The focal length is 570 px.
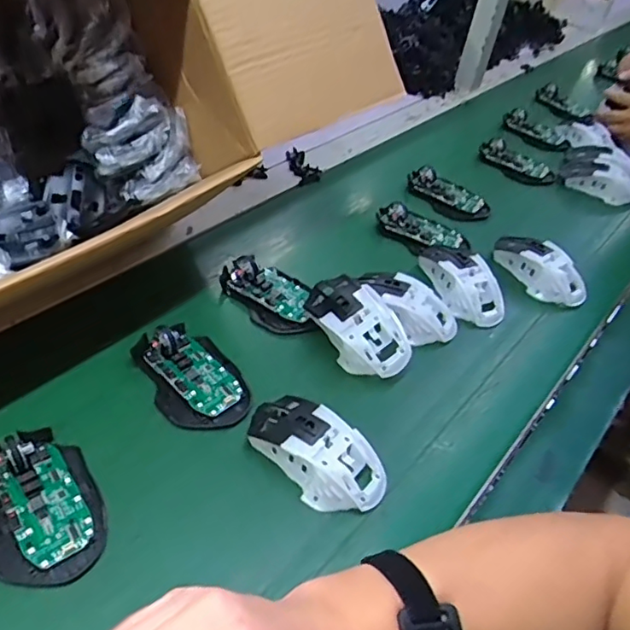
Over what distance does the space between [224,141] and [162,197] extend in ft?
0.262

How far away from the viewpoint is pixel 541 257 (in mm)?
623

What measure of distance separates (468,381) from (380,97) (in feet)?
1.014

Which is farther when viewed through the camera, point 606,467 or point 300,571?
point 606,467

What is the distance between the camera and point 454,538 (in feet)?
1.156

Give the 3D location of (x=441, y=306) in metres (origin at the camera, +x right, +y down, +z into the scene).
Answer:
(0.130, -0.009, 0.587)

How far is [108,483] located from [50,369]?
388 mm

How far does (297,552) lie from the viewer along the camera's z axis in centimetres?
40.3

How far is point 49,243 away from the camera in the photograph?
0.471m

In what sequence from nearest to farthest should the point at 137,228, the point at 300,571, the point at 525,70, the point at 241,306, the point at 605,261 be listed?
the point at 300,571 → the point at 137,228 → the point at 241,306 → the point at 605,261 → the point at 525,70

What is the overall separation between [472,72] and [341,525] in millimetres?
908

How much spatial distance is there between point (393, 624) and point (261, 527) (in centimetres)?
14.0

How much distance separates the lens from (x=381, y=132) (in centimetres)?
88.4

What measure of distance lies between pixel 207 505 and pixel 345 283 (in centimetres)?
24.2

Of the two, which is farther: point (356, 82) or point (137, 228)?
point (356, 82)

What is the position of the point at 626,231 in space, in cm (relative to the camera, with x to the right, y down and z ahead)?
(43.5, -11.6, 79.9)

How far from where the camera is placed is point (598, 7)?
1.694 metres

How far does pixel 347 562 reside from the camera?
1.326 feet

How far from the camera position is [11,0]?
491mm

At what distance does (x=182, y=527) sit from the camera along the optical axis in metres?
0.406

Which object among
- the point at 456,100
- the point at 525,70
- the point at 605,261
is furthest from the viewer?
the point at 525,70

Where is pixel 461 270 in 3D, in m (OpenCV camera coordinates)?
(0.151, -0.046, 0.589)

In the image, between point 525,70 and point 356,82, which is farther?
point 525,70
